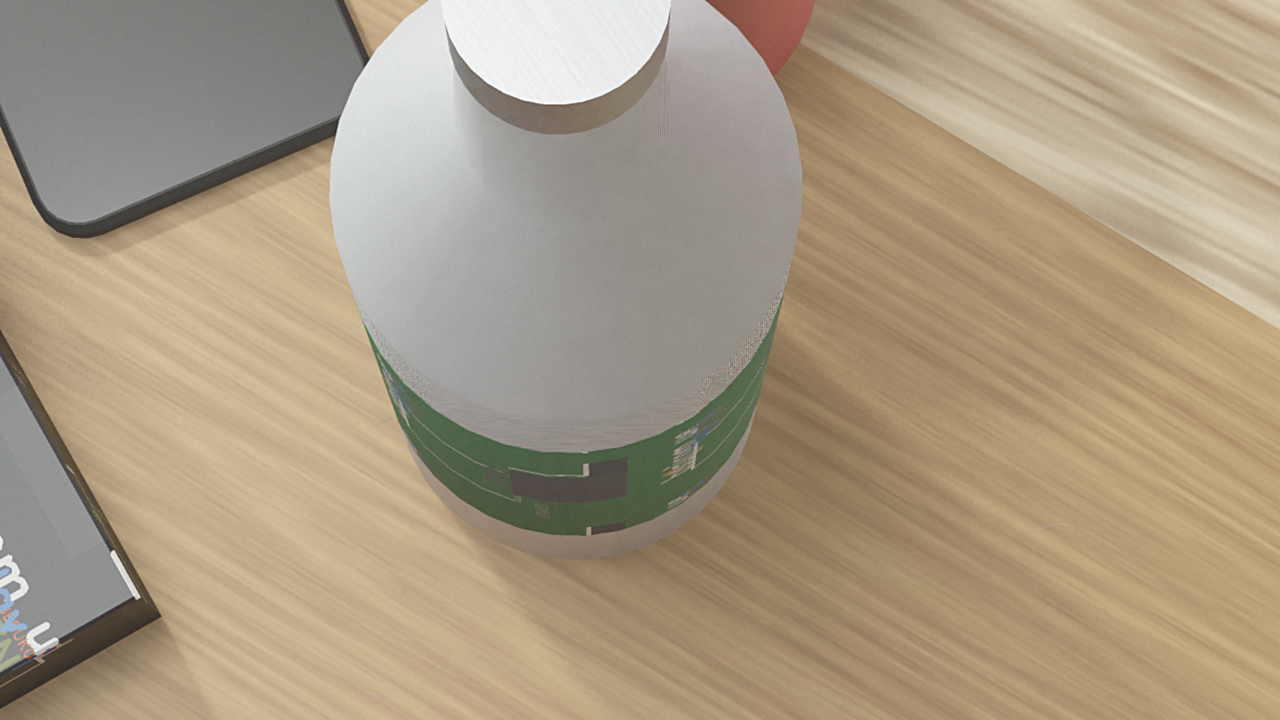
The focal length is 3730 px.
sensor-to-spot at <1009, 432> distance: 78.1 cm
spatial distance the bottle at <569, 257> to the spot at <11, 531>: 22.1 cm
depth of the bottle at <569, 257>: 55.5 cm
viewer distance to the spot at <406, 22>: 60.0 cm
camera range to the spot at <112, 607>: 73.5 cm
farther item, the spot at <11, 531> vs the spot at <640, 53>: the spot at <11, 531>
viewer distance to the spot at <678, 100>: 55.2 cm
